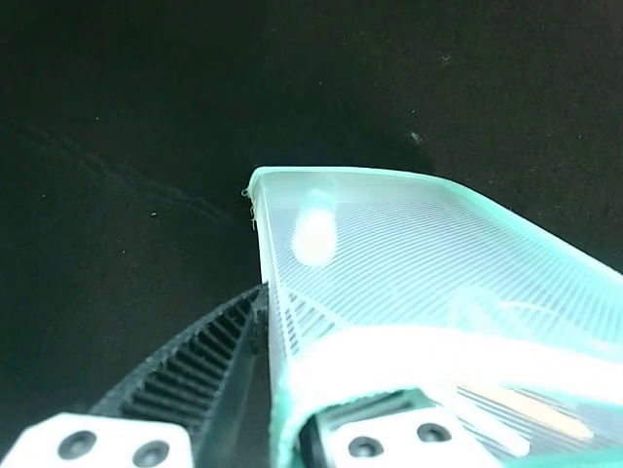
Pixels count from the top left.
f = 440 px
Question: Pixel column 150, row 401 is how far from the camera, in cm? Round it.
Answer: 9 cm

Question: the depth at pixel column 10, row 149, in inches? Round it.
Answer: 10 in

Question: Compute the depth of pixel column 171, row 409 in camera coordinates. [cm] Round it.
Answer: 8 cm

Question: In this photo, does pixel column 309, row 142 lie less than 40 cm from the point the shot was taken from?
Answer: yep

